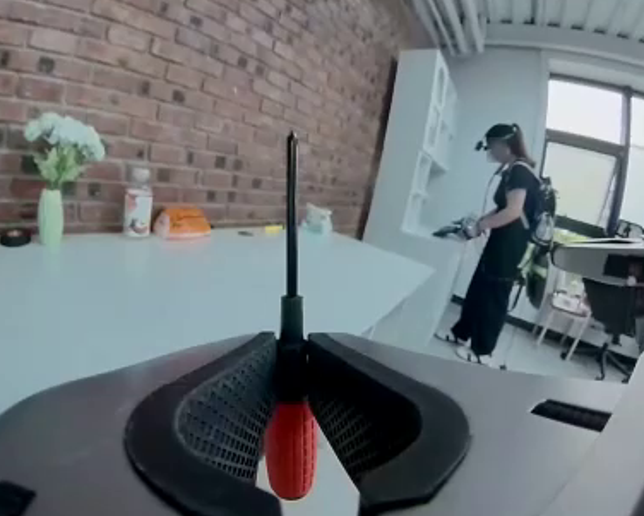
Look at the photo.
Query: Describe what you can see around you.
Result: Your gripper holds a screwdriver with a red and black handle, its tip pointing up, in front of a white table. Flowers in a pale green vase, a bottle and an orange package sit along the back of the table near a brick wall. To the right, a person in dark clothes with a backpack and headgear stands near a white shelving unit, with windows and chairs beyond.
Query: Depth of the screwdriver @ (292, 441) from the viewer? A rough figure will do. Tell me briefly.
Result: Roughly 106 millimetres from the viewpoint.
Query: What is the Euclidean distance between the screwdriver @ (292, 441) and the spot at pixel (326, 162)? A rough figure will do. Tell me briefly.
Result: Looks like 1251 millimetres.
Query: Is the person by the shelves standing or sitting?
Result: Standing.
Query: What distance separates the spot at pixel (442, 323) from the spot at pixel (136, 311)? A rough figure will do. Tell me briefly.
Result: They're about 2248 millimetres apart.
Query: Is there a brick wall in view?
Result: Yes, there is.
